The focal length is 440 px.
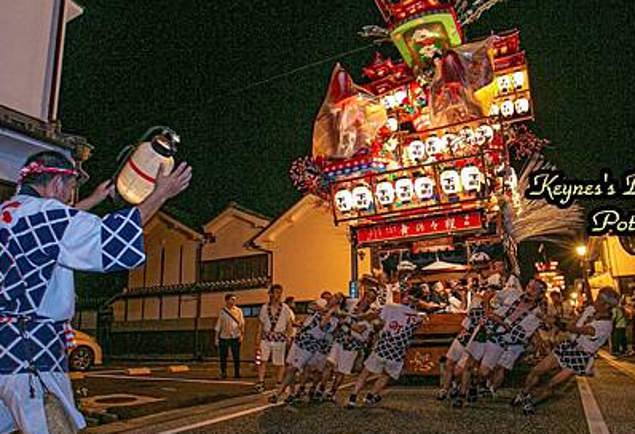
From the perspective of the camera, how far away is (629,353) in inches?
659

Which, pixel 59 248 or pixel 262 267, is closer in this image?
pixel 59 248

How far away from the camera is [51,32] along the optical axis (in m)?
7.72

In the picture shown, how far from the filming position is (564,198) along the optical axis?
293 inches

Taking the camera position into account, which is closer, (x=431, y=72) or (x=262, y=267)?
(x=431, y=72)

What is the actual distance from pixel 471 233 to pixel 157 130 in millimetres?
11952

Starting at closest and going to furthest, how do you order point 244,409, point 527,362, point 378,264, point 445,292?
point 244,409, point 527,362, point 445,292, point 378,264

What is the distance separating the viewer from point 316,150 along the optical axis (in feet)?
48.5

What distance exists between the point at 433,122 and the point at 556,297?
48.4 feet

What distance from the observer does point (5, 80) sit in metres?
6.94

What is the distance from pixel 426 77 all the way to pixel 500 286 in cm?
1091

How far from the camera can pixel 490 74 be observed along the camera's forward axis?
1389 centimetres

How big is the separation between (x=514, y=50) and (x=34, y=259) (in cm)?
2039

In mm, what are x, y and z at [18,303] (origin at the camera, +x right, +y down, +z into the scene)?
(-1427, 423, 2149)

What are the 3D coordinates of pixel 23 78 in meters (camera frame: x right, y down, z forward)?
(-4.52, -2.10, 7.18)

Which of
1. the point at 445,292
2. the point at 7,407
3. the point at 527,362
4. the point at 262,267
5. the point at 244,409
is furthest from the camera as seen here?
the point at 262,267

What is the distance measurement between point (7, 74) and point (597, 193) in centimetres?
941

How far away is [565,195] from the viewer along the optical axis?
24.3ft

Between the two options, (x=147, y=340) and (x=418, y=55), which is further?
(x=147, y=340)

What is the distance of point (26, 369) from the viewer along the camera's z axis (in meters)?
2.07

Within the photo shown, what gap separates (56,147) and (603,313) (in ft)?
27.5

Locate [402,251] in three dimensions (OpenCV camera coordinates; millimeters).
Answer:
(3221, 1314, 16199)

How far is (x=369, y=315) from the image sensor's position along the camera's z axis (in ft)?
25.4
